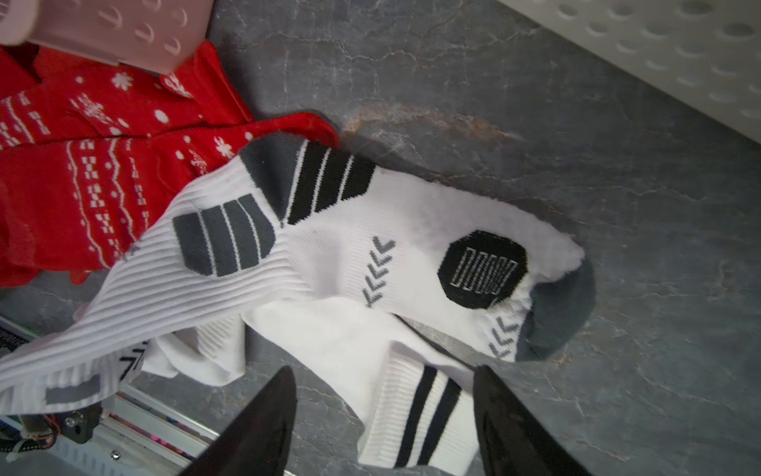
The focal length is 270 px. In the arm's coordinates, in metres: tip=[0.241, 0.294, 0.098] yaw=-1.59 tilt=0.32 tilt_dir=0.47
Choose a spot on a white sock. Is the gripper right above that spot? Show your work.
White sock: at (434, 253)
Spot straight below the gripper: (402, 293)
Gap right in the picture ≈ 0.018 m
Gap up in the picture ≈ 0.027 m
Picture right, in the arm's axes = (cos(yaw), sin(yaw)) = (cos(-1.59), sin(-1.59)) = (-0.019, -1.000)
Picture up, in the arm's axes = (-sin(yaw), cos(yaw)) = (1.000, -0.019)
Move = gap right · picture right + gap up · picture up = 0.018 · (-0.019, -1.000) + 0.027 · (1.000, -0.019) = (0.027, -0.019) m
New position = tip + move = (0.241, 0.294) + (0.027, -0.019) = (0.268, 0.275) m
Distance to move = √(0.027² + (-0.019)²) = 0.033 m
Lined up (within 0.02 m)? 0.033 ≥ 0.02, so no
